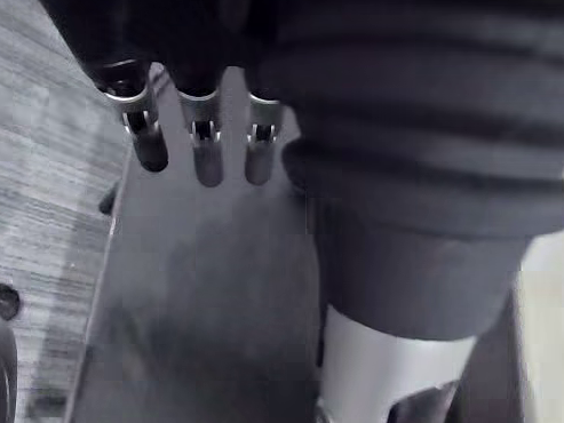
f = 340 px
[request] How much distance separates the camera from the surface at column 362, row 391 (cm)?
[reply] Approximately 7.4 cm.
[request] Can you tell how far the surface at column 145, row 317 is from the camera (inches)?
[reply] Approximately 9.3 in.
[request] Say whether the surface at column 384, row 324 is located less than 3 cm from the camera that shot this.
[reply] No.
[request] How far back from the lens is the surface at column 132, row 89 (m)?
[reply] Approximately 0.128 m.
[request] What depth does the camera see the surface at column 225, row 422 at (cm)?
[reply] Approximately 16.5 cm.
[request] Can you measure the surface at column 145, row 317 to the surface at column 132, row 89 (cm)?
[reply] Approximately 16.5 cm.
